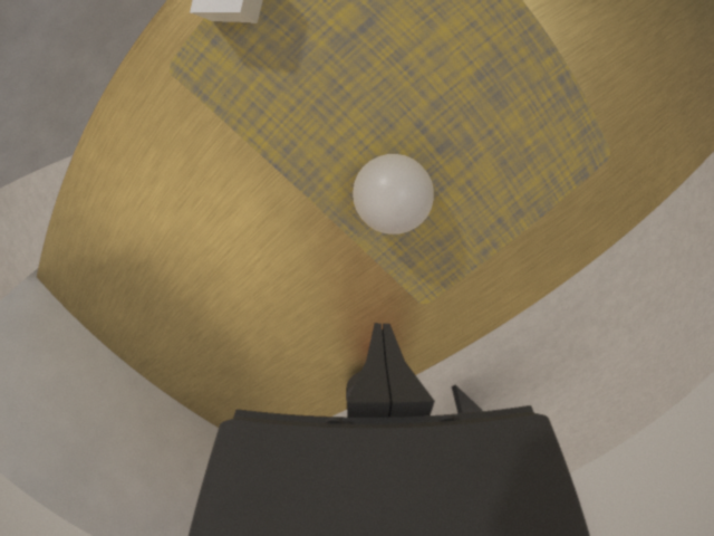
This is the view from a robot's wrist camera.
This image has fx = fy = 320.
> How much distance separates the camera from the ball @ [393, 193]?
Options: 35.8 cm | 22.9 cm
22.9 cm
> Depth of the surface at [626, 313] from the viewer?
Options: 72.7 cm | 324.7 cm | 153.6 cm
153.6 cm
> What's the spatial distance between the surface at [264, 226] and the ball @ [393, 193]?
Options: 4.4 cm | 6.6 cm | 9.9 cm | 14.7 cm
14.7 cm
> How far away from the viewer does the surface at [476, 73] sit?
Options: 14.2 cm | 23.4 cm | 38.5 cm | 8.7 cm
23.4 cm
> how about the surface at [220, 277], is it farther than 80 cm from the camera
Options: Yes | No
No
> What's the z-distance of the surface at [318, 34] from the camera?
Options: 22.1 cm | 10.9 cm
22.1 cm
